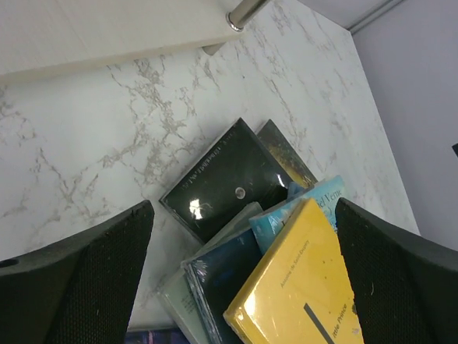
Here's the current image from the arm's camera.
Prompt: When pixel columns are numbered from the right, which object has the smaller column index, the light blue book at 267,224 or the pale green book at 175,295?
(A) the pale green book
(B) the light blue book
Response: (B)

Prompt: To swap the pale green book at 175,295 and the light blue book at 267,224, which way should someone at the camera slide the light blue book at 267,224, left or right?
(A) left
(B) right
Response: (A)

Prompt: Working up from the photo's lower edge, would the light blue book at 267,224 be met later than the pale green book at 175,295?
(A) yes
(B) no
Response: (A)

